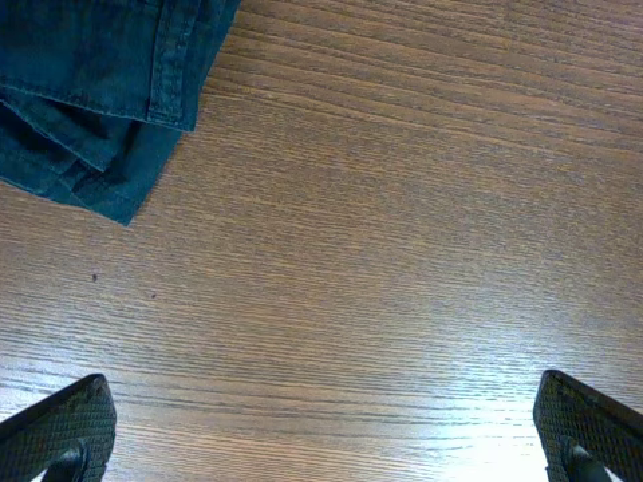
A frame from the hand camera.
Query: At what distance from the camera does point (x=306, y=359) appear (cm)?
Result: Its depth is about 22.7 cm.
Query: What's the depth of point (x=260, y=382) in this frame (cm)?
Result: I'd say 23.0 cm.
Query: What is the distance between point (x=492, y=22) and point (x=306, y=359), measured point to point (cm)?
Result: roughly 18.3 cm
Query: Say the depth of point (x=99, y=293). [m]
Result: Maybe 0.218 m.
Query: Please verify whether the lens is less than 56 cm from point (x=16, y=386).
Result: yes
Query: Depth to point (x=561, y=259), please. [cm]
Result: I'd say 21.5 cm.
